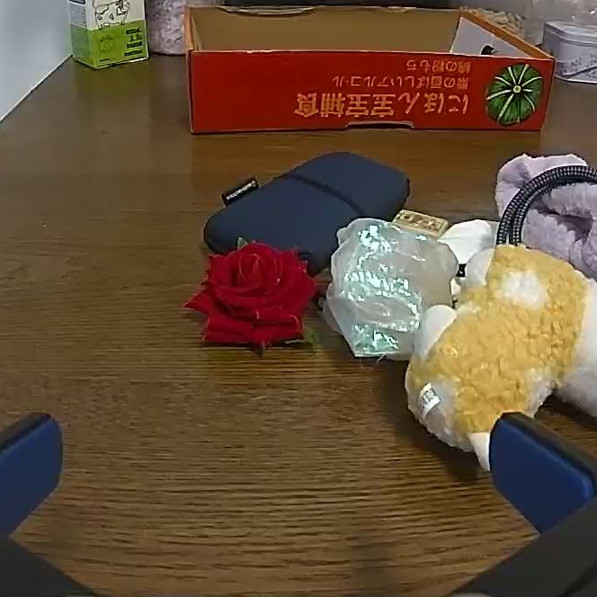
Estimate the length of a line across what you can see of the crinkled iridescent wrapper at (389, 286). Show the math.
Physical size ≈ 5.7 cm
Endpoints: (375, 358), (402, 226)
Apparent size = √((402 - 375)² + (358 - 226)²) = 135 px
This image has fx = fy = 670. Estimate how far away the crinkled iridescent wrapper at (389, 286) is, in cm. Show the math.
Depth = focal length · physical size / apparent size = 670 · 5.7 / 135 = 28.3 cm
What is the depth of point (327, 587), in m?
0.205
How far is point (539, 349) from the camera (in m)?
0.244
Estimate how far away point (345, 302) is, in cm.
28.4
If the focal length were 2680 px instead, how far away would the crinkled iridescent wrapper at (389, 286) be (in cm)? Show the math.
Depth = focal length · physical size / apparent size = 2680 · 5.7 / 135 = 113.2 cm
